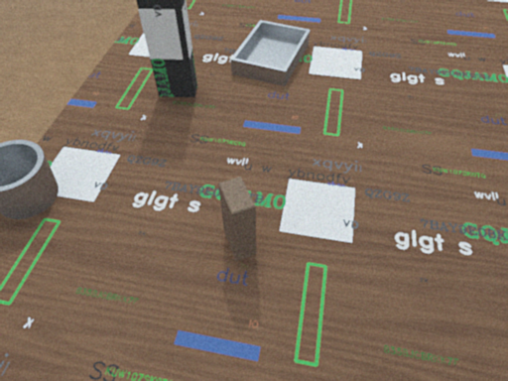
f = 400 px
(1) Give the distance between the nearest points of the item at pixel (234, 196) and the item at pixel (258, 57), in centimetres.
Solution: approximately 19 cm
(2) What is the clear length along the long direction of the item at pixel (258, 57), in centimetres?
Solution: approximately 8 cm
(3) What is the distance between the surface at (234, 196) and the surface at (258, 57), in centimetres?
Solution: approximately 26 cm
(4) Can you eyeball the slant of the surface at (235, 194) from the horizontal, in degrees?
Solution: approximately 0 degrees
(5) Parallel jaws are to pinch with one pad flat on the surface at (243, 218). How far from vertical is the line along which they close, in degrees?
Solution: approximately 90 degrees
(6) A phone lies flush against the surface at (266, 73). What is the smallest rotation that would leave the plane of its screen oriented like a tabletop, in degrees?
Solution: approximately 90 degrees
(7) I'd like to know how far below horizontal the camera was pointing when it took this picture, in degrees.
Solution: approximately 51 degrees
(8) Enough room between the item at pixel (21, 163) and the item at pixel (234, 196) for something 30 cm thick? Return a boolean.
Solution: false
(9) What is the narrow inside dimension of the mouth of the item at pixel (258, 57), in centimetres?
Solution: approximately 6 cm
